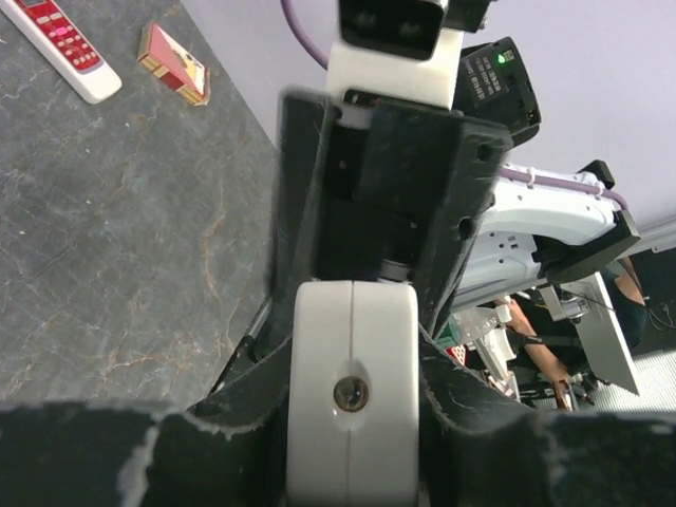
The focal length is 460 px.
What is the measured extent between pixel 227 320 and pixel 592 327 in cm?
89.9

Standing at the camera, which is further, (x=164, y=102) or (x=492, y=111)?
(x=164, y=102)

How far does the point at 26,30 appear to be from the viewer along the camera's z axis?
441mm

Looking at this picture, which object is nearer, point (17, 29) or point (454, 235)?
point (454, 235)

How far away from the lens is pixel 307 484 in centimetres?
7.4

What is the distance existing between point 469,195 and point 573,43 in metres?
0.617

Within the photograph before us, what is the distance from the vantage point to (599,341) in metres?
1.033

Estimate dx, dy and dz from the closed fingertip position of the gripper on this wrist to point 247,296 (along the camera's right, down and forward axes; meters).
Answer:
(-0.120, 0.035, 0.438)

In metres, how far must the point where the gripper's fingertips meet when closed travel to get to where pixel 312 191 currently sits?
0.066

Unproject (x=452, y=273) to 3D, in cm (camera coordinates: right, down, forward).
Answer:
(5.0, 0.9, 19.7)

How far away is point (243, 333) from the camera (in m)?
0.555

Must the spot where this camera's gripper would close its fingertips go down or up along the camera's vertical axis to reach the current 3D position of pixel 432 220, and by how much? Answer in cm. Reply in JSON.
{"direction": "up", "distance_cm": 3.3}

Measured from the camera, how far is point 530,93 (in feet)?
0.831

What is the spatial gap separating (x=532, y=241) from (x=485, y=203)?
350 millimetres

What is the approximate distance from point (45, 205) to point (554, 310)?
99.8 centimetres

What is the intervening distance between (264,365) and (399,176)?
118 millimetres

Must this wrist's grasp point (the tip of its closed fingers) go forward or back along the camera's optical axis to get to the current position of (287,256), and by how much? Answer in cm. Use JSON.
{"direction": "forward", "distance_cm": 4.2}

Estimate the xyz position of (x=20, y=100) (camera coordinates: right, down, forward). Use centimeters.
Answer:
(-28.1, -13.6, 41.8)

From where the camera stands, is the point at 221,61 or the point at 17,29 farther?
the point at 221,61

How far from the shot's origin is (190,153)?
59.5 centimetres

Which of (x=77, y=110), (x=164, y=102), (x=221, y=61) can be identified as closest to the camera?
(x=77, y=110)

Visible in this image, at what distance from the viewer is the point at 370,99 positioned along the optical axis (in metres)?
0.198

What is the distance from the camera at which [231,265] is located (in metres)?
0.582

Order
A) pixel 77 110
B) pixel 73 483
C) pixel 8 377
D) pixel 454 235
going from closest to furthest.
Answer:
pixel 73 483, pixel 454 235, pixel 8 377, pixel 77 110

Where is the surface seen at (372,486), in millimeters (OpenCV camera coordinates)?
(6, 37, 73)

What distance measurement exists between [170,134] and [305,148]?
437 millimetres

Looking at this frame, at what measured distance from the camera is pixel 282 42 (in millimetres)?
738
